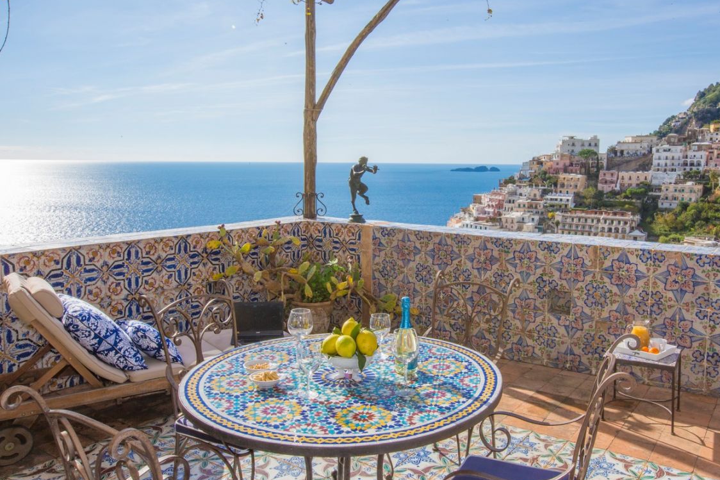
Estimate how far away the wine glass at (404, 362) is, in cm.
183.8
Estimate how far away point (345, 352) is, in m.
1.824
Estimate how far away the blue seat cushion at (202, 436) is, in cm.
193.1
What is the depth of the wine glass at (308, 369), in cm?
178.7
